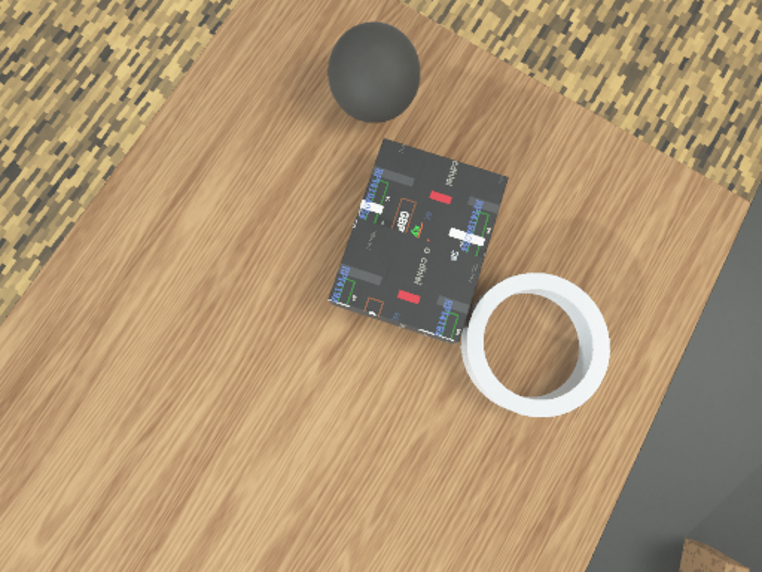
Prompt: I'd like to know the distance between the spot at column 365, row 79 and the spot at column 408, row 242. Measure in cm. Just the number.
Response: 11

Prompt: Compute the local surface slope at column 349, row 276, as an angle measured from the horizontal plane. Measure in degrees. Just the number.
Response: 0

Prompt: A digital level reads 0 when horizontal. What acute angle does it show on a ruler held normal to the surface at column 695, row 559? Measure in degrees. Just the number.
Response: 0

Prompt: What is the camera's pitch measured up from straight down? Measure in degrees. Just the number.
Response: 8

